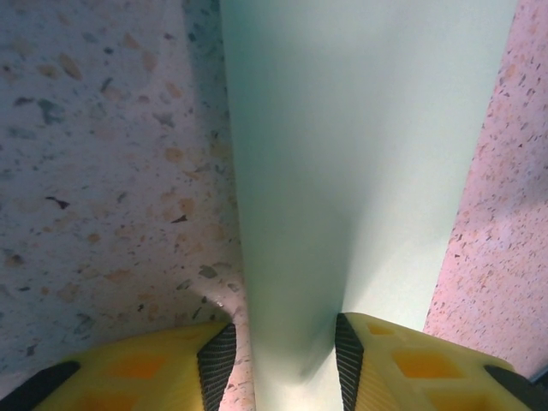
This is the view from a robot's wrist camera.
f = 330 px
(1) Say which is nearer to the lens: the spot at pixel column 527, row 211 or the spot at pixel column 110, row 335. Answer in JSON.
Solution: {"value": "spot at pixel column 110, row 335"}
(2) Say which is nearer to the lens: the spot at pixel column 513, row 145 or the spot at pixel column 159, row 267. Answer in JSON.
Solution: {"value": "spot at pixel column 159, row 267"}
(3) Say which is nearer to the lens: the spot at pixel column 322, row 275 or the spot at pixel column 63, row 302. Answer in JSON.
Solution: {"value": "spot at pixel column 63, row 302"}
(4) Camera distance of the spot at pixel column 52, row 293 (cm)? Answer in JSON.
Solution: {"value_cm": 6.2}
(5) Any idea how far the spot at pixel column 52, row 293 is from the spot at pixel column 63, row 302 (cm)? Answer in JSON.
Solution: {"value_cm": 0.3}
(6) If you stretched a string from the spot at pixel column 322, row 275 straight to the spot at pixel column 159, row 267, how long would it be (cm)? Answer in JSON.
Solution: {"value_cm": 4.3}
